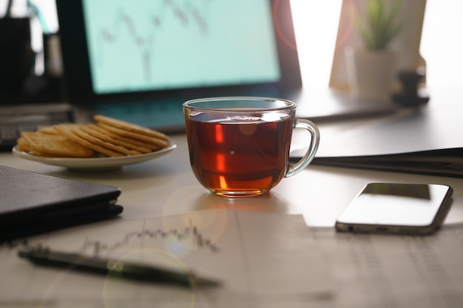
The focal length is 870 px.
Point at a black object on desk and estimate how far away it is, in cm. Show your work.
Pixel: (113, 268)
Endpoints: (18, 253), (217, 284)
Size in the image = sqrt((217 - 18)^2 + (284 - 253)^2) = 201 px
Actual size ≈ 12.9 cm
Depth = focal length * actual size / size in the image = 870 * 12.9 / 201 = 55.8 cm
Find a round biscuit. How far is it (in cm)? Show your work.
Pixel: (130, 127)
Endpoints: (93, 117), (168, 138)
Size in the image = sqrt((168 - 93)^2 + (138 - 117)^2) = 78 px
Actual size ≈ 6.9 cm
Depth = focal length * actual size / size in the image = 870 * 6.9 / 78 = 77.0 cm
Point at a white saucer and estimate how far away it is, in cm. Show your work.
Pixel: (94, 161)
Endpoints: (15, 155), (175, 148)
Size in the image = sqrt((175 - 15)^2 + (155 - 148)^2) = 160 px
Actual size ≈ 13.9 cm
Depth = focal length * actual size / size in the image = 870 * 13.9 / 160 = 75.6 cm
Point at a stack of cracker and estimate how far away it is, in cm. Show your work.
Pixel: (92, 139)
Endpoints: (18, 141), (168, 138)
Size in the image = sqrt((168 - 18)^2 + (141 - 138)^2) = 150 px
Actual size ≈ 13.2 cm
Depth = focal length * actual size / size in the image = 870 * 13.2 / 150 = 76.6 cm
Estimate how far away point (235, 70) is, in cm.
116.5
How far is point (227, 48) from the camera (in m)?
1.16
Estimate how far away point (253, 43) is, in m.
1.18
